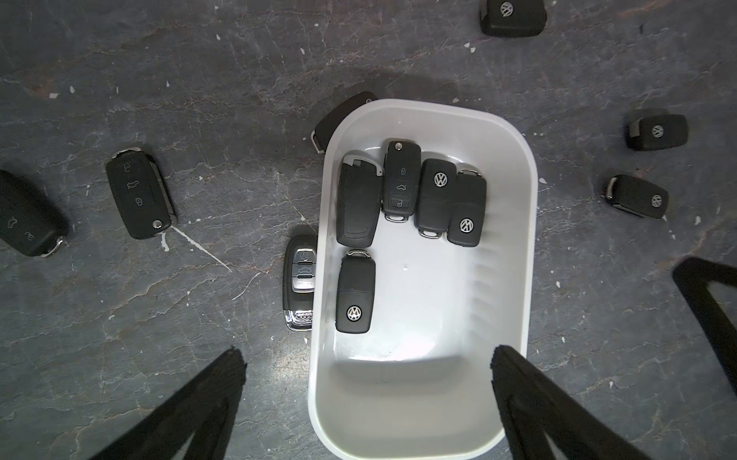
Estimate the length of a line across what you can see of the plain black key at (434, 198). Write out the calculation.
Actual size ≈ 3.2 cm
Edge pixels: (418, 196), (452, 201)
Size in pixels = sqrt((452 - 418)^2 + (201 - 196)^2) = 34 px
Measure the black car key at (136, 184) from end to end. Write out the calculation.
Actual size ≈ 6.8 cm
Edge pixels: (124, 150), (154, 235)
Size in pixels = sqrt((154 - 124)^2 + (235 - 150)^2) = 90 px
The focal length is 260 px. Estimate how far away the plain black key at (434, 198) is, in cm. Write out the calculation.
Distance = focal length * actual size / size in pixels = 260 * 3.2 / 34 = 24.5 cm
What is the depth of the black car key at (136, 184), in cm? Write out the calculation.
Distance = focal length * actual size / size in pixels = 260 * 6.8 / 90 = 19.6 cm
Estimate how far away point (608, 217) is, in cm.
28.8
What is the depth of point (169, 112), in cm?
22.3
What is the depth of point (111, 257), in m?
0.22
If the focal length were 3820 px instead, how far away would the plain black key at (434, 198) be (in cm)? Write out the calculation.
Distance = focal length * actual size / size in pixels = 3820 * 3.2 / 34 = 359.5 cm
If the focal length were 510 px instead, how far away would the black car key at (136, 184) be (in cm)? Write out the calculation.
Distance = focal length * actual size / size in pixels = 510 * 6.8 / 90 = 38.5 cm
